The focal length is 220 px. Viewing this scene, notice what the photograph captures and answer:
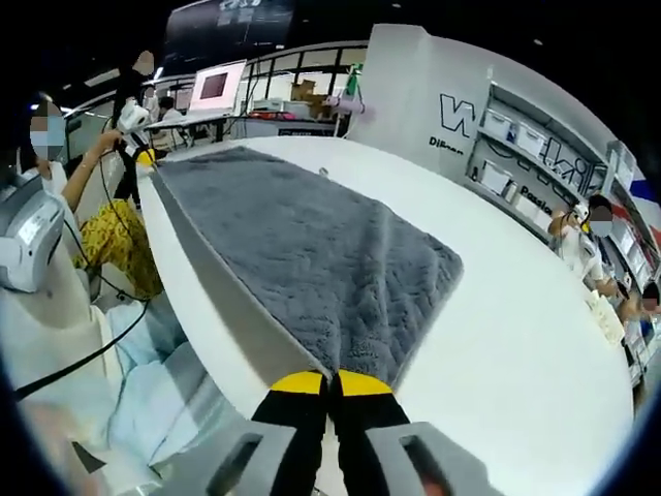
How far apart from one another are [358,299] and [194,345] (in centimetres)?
14.3

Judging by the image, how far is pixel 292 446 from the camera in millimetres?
50

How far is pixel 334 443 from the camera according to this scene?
0.342ft

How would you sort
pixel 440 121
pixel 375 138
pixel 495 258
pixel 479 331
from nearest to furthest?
pixel 479 331
pixel 495 258
pixel 440 121
pixel 375 138

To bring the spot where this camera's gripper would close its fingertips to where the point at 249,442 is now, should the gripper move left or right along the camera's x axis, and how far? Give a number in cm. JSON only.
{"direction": "left", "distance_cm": 3.9}

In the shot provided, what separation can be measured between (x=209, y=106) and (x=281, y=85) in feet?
14.139

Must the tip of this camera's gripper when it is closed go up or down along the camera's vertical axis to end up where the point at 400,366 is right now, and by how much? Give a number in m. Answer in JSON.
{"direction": "down", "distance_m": 0.024}

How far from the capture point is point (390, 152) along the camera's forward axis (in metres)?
2.482

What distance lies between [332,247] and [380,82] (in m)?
3.016

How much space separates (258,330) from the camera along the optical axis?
16.4cm

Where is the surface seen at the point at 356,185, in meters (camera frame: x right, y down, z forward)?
(0.060, -0.187, 0.478)

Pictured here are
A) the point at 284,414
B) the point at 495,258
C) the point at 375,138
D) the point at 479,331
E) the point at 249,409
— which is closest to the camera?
the point at 284,414

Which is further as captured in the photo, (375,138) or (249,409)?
(375,138)

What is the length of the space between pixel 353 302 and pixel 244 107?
3.292 m

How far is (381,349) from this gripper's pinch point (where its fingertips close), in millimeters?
33

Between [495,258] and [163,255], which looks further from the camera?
[495,258]

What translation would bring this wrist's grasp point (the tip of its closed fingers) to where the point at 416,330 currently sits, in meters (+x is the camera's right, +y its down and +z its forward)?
(0.067, 0.003, 0.054)

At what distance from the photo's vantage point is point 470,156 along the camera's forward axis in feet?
6.274

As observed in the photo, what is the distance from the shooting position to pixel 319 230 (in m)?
0.268

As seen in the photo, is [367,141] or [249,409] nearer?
[249,409]

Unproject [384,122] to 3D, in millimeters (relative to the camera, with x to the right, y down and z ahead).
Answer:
(691, -1853, 2299)

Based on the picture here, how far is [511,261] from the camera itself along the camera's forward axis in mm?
377

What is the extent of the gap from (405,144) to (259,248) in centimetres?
281.1

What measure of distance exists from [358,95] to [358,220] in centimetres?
259.5

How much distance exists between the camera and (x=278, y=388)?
0.270 ft

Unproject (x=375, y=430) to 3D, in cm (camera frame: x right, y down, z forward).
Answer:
(1.5, 5.5, 5.7)

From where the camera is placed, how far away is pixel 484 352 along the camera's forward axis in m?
0.180
